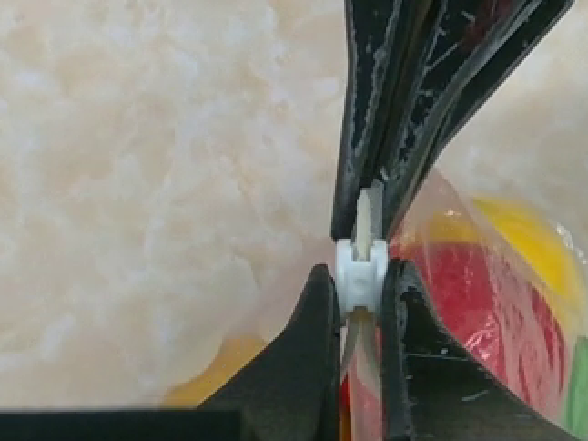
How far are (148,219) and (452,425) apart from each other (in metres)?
0.361

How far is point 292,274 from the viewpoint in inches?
15.65

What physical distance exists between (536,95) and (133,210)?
220 millimetres

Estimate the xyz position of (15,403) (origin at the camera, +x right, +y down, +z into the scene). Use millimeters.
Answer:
(-138, 91, 414)

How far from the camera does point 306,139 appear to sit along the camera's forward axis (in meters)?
0.418

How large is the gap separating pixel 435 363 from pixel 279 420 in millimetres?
25

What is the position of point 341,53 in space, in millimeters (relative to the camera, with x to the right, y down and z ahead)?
(27, -92, 428)

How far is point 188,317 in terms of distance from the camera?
40.5cm

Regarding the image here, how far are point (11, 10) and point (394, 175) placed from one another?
0.407 m

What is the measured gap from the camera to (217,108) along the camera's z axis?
435 mm

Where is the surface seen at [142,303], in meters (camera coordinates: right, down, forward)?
(-0.076, 0.042, 0.413)

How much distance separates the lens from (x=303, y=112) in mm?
423

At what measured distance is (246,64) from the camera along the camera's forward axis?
0.439 meters

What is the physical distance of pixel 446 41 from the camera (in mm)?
128

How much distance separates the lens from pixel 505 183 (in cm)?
38.7

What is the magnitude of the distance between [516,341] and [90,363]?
0.809ft

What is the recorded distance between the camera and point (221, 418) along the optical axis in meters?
0.037
